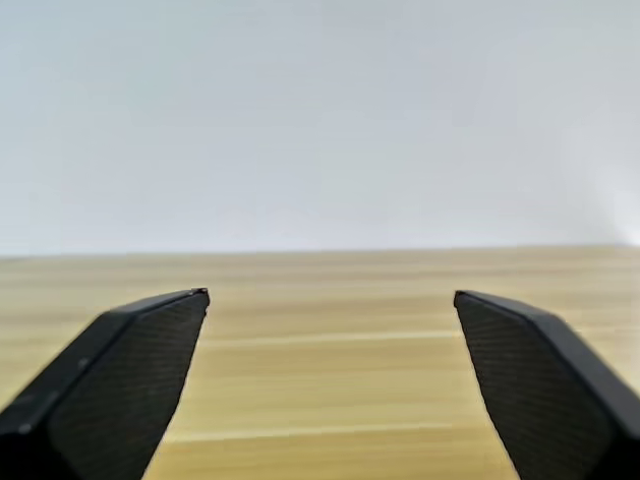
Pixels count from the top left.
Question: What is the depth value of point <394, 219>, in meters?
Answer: The depth is 0.533 m.

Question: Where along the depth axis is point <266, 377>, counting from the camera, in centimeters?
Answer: About 24.8 cm from the camera.

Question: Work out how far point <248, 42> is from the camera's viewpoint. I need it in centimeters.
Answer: Roughly 46.2 cm from the viewpoint.

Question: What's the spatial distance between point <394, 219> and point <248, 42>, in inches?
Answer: It's about 13.5 in.

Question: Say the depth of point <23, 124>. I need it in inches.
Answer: Looks like 19.2 in.

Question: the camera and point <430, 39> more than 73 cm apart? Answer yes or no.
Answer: no

